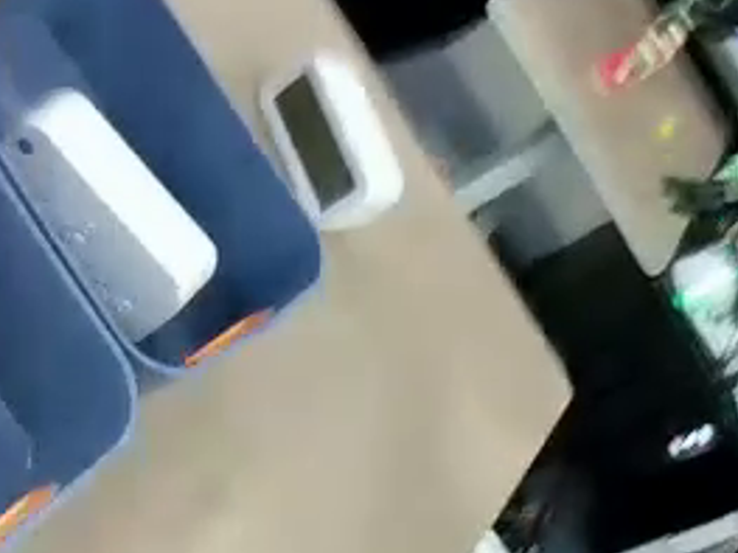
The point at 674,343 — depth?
About 1.898 metres
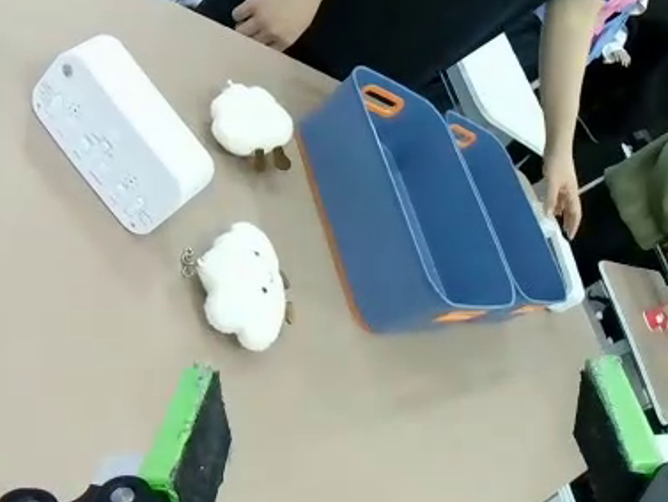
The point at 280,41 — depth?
About 0.731 metres
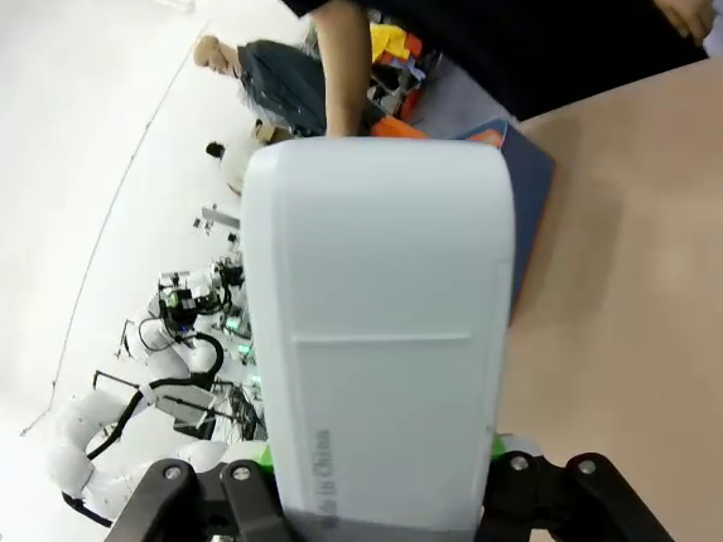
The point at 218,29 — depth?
About 4.161 metres
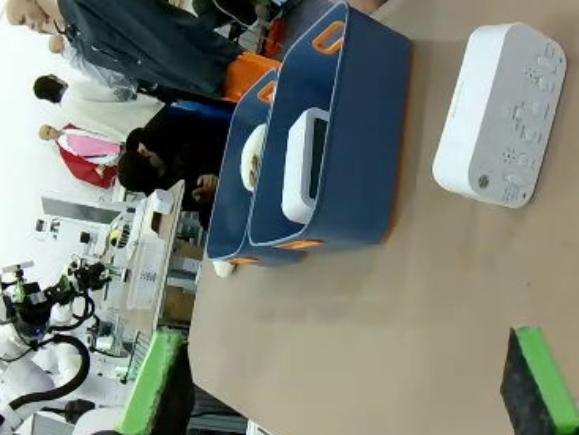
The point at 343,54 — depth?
About 0.582 metres
